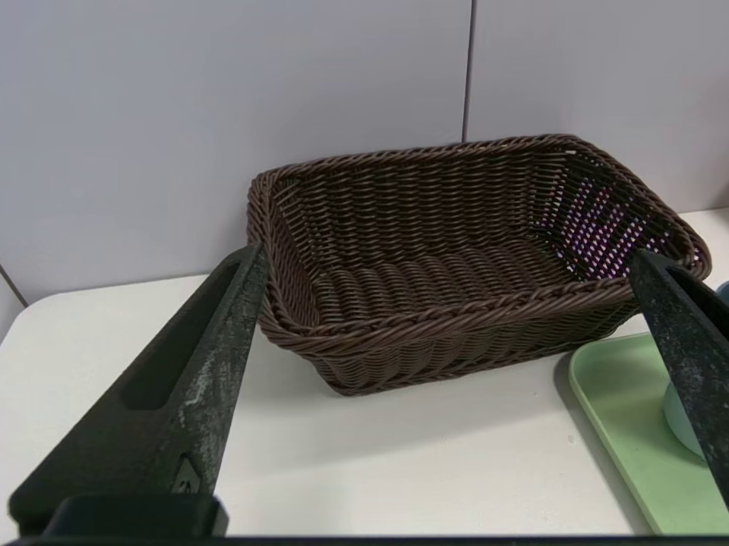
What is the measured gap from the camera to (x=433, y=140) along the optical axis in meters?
0.415

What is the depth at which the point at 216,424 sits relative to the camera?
90mm

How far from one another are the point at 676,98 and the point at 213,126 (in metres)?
0.403

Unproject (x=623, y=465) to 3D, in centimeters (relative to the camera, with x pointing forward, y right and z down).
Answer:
(28.3, 15.8, 11.8)

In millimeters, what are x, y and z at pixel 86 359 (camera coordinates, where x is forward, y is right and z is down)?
(403, -217, 68)

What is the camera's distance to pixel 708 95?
422 mm

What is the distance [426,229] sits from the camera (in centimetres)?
44.4

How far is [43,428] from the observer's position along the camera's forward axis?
0.356 meters

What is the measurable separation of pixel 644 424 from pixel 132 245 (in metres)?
0.429

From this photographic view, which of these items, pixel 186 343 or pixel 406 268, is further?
pixel 406 268

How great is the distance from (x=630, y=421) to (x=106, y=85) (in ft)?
1.408

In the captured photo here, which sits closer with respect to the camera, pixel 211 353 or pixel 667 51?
pixel 211 353

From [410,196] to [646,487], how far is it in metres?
0.279

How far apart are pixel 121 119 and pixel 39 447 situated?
0.766 ft

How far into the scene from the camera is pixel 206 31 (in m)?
0.341

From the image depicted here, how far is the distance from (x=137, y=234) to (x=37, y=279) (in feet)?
0.325

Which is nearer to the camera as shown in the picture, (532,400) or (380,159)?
(532,400)

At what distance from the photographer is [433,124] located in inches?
15.99

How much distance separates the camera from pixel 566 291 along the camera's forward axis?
282mm

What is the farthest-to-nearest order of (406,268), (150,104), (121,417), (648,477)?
(406,268), (150,104), (648,477), (121,417)

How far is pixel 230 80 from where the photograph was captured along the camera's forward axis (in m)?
0.364

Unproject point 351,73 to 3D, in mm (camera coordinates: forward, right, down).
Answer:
(371, -9, -150)

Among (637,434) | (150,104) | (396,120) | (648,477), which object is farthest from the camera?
(396,120)
